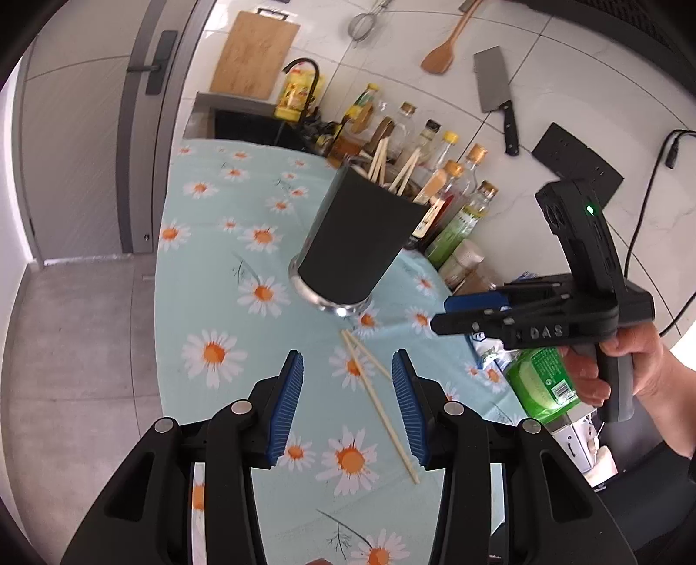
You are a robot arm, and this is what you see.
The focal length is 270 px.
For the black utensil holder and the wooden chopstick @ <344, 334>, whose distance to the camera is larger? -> The wooden chopstick, by depth.
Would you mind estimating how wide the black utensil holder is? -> Best guess: 9.8 cm.
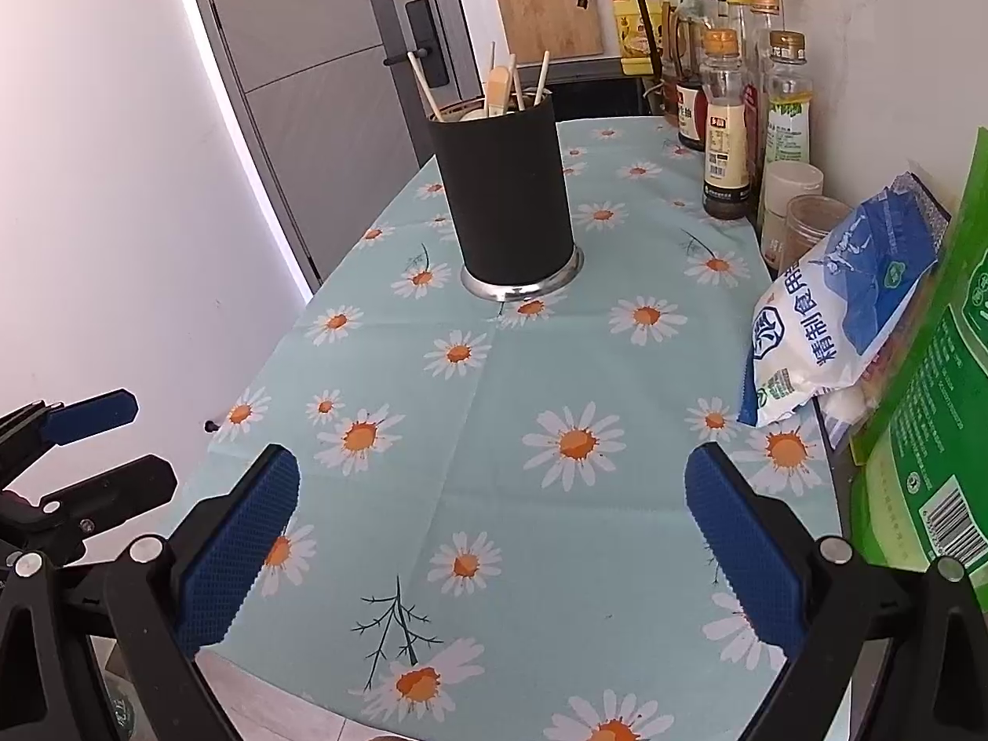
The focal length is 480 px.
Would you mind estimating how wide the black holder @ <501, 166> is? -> Best guess: 9.9 cm.
